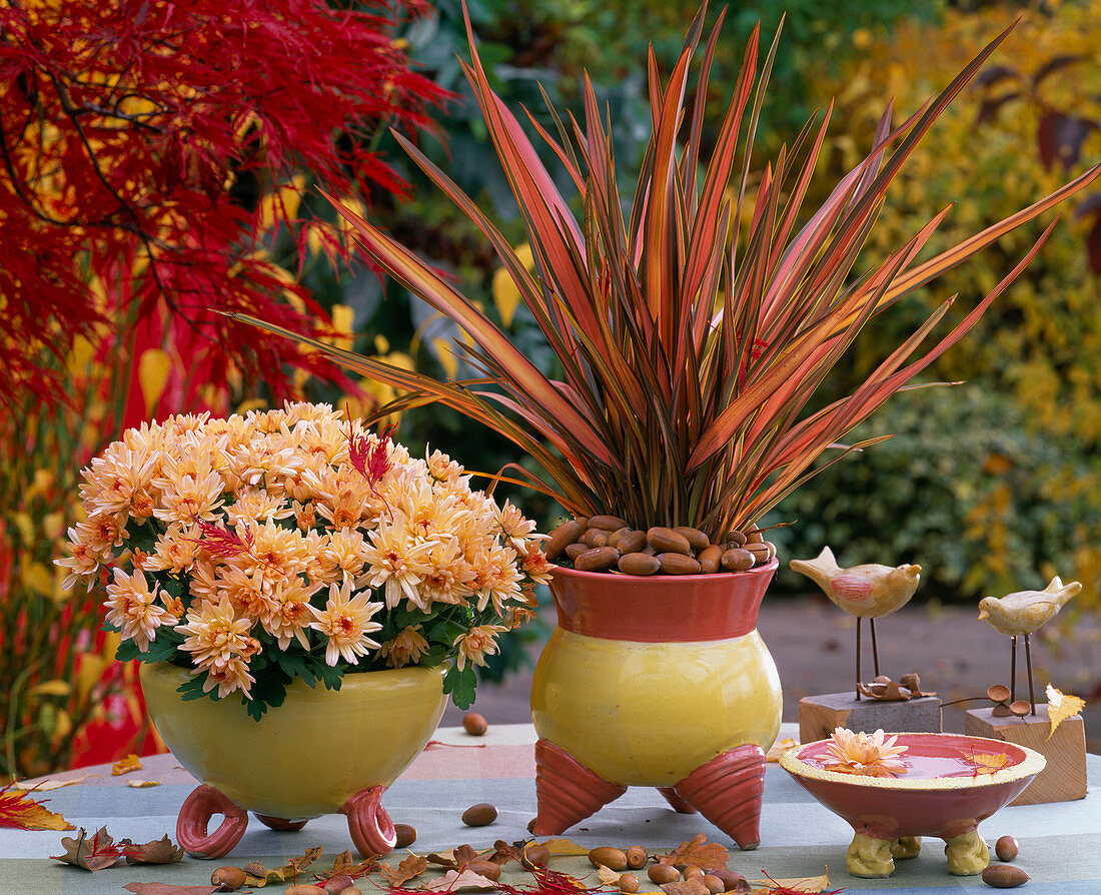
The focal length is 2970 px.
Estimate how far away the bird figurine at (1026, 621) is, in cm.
195.5
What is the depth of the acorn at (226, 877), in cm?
182.3
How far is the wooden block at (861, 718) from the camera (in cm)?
201.4
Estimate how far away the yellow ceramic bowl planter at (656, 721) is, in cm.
190.4
